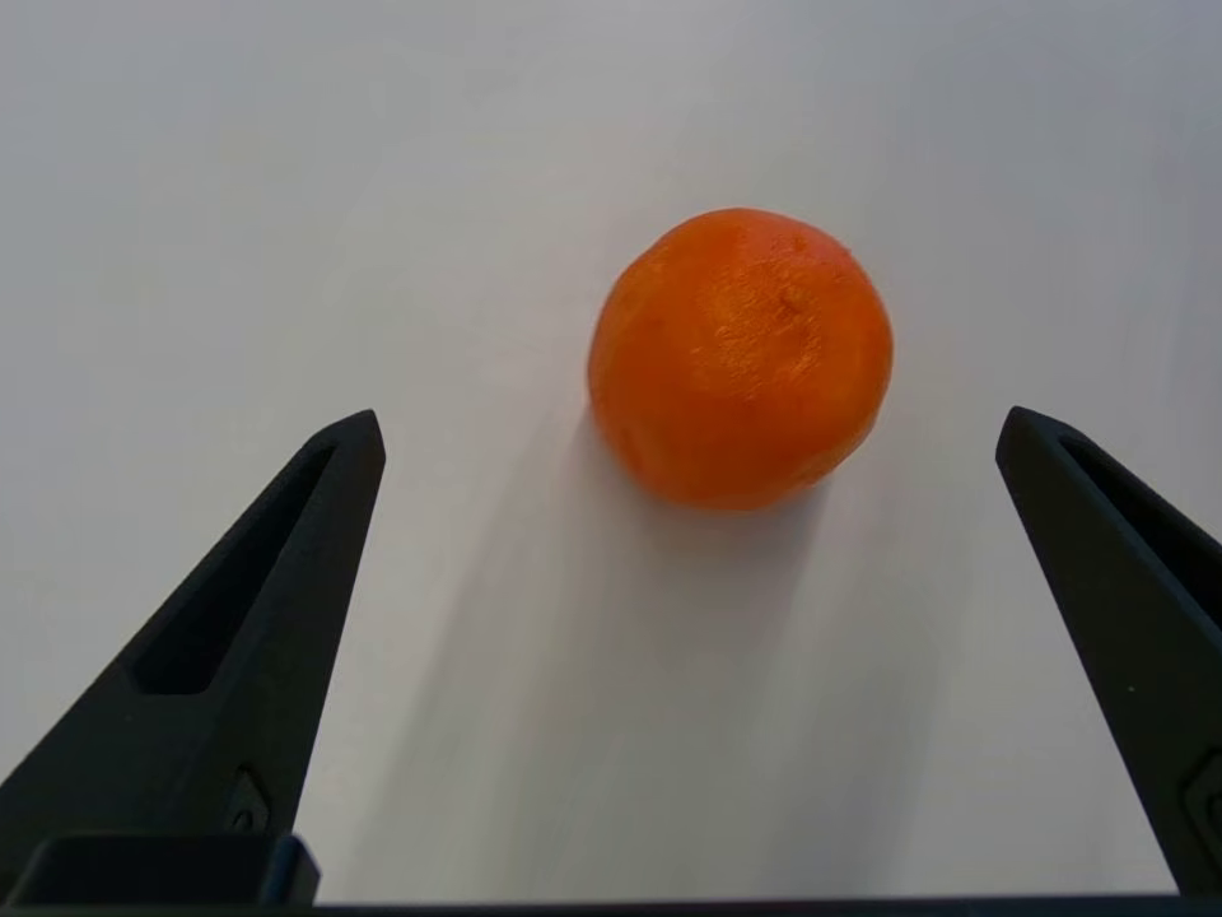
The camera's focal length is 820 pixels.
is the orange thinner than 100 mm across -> yes
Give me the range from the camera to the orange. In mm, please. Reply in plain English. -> The camera sees the orange at a depth of 179 mm.
